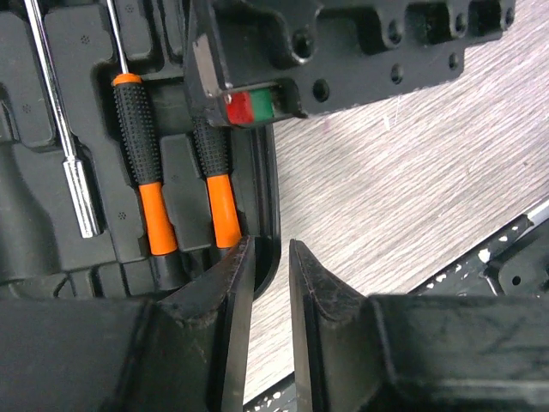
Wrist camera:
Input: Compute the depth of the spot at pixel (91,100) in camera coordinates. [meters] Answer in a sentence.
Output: From the lens, the spot at pixel (91,100) is about 0.14 meters away.
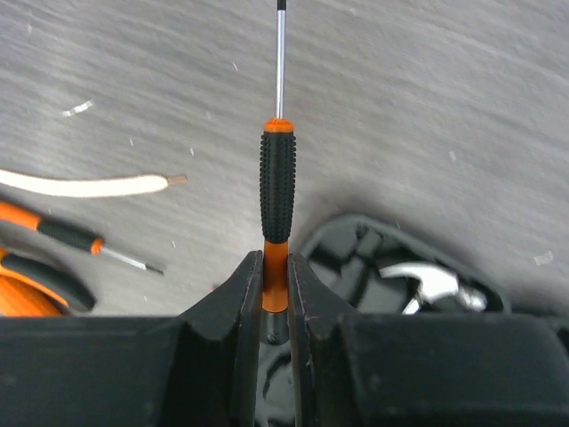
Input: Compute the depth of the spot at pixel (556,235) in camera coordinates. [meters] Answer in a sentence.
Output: From the lens, the spot at pixel (556,235) is about 0.24 meters away.
